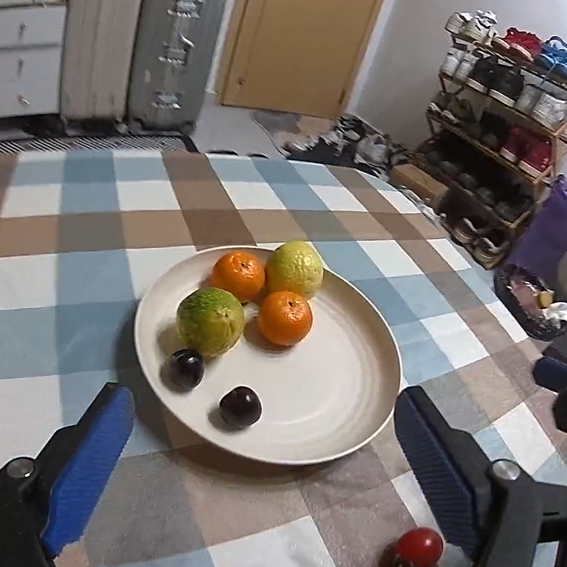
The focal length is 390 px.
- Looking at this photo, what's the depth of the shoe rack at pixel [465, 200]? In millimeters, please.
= 1574
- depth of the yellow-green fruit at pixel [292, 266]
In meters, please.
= 0.305
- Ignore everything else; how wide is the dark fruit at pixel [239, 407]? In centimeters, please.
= 2.5
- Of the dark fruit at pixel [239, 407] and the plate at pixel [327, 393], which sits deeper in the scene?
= plate
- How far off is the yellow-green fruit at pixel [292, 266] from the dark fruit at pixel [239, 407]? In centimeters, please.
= 12.3
